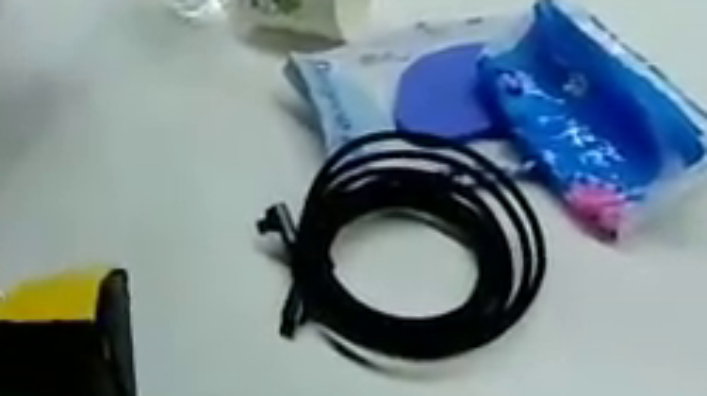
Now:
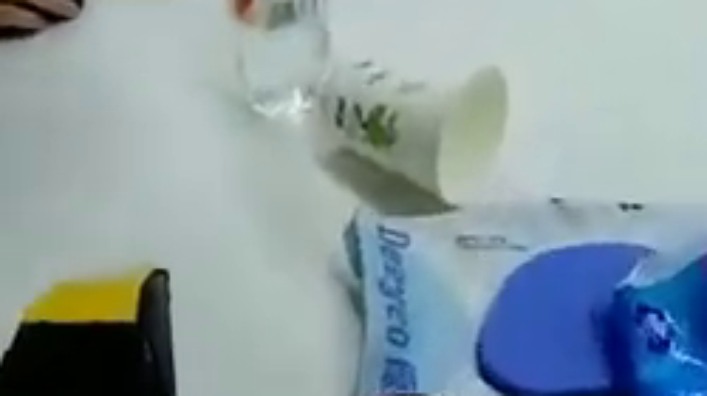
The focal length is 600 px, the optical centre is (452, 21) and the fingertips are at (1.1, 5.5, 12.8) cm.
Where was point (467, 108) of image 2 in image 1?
out of view
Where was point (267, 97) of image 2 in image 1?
[192, 1]
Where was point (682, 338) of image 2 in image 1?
[529, 82]
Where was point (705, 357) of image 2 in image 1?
[547, 90]
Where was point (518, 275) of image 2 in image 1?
[408, 73]
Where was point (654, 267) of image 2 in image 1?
[499, 45]
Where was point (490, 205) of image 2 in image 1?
[375, 37]
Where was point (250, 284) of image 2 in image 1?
[224, 127]
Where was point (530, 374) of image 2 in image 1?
[435, 129]
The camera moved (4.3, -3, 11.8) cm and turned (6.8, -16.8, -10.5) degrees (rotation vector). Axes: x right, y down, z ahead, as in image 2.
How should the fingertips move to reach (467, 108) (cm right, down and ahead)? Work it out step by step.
Match in image 1: out of view, so can't triangulate
Estimated depth ≈ 28.5 cm
Right of the camera = (x - centre x) × depth / focal length = (467 - 452) × 28.5 / 600 = 0.7 cm
Down from the camera = (y - centre y) × depth / focal length = (108 - 21) × 28.5 / 600 = 4.1 cm
Offset = (right, down, depth) - fingertips = (0.7, 4.1, 28.5) - (1.1, 5.5, 12.8) = (-0.4, -1.4, 15.7) cm
Is that point where the fingertips would close? no
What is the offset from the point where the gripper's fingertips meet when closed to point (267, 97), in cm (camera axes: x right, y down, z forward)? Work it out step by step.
Match in image 1: (192, 1)
Lens distortion: too large to triangulate
Estimated depth ≈ 34.9 cm
Right of the camera ≈ -11.2 cm
Down from the camera ≈ 4.6 cm
Offset = (right, down, depth) - fingertips = (-11.2, 4.6, 34.9) - (1.1, 5.5, 12.8) = (-12.3, -0.9, 22.1) cm
Is that point where the fingertips would close? no
